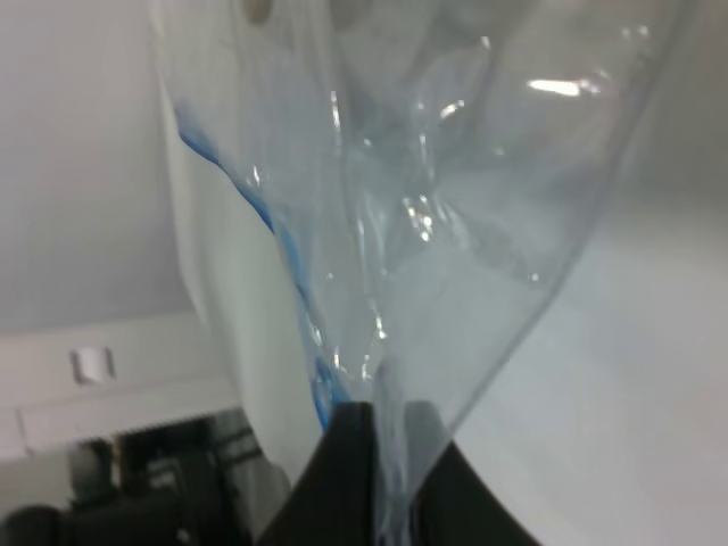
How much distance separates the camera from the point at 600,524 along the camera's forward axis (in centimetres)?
18.4

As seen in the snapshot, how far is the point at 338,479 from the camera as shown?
9.1 centimetres

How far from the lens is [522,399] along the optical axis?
0.210 metres

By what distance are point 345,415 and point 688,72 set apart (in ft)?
0.316

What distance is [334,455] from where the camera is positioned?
0.096m

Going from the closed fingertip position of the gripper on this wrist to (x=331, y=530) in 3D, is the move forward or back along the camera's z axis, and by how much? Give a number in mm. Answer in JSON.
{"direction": "back", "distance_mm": 40}

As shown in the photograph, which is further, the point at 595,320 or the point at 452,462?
the point at 595,320

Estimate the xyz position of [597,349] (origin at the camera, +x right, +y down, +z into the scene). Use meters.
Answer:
(0.060, 0.018, 0.175)

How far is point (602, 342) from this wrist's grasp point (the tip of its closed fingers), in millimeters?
78

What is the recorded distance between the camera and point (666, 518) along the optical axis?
16.0cm

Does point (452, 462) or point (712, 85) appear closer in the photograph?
point (452, 462)

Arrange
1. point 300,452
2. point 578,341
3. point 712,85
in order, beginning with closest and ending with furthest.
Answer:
point 712,85
point 578,341
point 300,452

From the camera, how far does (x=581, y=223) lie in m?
0.176

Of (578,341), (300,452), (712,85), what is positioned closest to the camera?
(712,85)

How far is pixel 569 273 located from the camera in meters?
0.182

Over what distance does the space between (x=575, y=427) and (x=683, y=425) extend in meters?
0.040

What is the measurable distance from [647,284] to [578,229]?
0.028 m

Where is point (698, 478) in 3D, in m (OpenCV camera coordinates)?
(0.072, 0.043, 0.148)

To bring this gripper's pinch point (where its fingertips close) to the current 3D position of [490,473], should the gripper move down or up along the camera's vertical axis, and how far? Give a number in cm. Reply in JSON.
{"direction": "down", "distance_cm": 3.6}

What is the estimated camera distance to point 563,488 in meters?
0.197

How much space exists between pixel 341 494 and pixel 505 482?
15.4cm

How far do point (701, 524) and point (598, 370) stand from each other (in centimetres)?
4.2

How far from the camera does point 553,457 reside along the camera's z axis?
0.656 ft

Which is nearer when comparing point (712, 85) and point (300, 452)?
point (712, 85)

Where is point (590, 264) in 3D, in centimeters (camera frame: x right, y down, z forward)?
(5.8, -0.3, 17.3)

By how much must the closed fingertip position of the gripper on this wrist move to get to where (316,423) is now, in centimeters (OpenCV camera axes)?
(-2.9, 4.9, 25.2)
